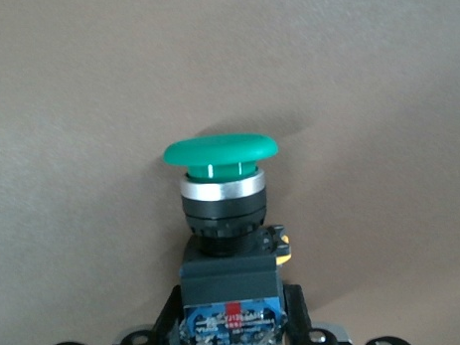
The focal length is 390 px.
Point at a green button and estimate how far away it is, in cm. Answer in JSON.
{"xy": [225, 157], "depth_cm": 12.3}
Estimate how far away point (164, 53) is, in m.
0.142
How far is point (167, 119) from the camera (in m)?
0.146
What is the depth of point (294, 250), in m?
0.160
